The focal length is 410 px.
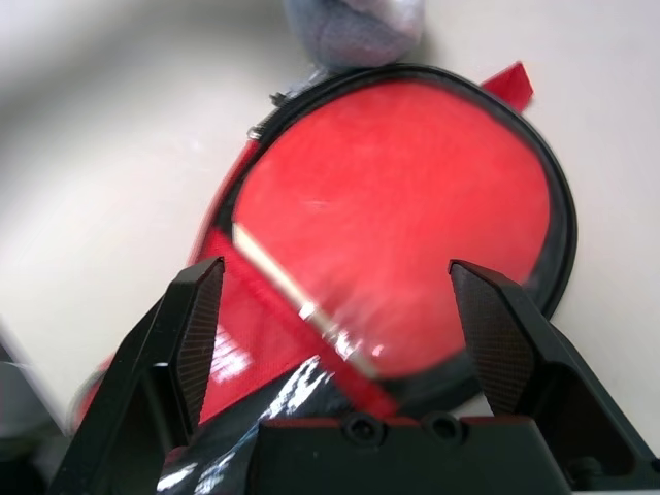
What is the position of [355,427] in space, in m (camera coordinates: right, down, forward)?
(0.005, 0.029, 0.064)

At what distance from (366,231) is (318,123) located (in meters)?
0.071

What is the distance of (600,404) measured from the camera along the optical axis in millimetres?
72

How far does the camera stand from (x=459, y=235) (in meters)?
0.209

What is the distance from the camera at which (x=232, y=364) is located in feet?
0.679

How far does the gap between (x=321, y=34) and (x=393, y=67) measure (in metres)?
0.046

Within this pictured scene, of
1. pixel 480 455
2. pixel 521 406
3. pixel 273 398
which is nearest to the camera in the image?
pixel 480 455

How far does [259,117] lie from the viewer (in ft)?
0.800

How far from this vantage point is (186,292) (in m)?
0.098

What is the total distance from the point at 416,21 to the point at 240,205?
0.475ft

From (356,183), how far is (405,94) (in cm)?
6.1

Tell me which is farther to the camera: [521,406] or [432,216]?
[432,216]

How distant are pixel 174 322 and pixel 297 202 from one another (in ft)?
0.469

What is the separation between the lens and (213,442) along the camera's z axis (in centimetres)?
20.0

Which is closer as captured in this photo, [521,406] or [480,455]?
[480,455]

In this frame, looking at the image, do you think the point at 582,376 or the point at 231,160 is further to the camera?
the point at 231,160

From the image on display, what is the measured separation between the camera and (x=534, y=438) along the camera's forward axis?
0.062 m

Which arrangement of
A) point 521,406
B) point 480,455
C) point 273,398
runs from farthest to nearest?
point 273,398 > point 521,406 > point 480,455

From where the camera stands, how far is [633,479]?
6.3cm

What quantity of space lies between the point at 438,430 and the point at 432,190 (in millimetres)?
168

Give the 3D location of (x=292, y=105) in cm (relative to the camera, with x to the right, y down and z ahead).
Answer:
(-1.9, -8.4, 24.0)

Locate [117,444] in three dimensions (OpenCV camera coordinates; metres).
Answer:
(-0.033, 0.032, 0.064)

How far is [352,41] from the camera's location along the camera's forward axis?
23.2 cm
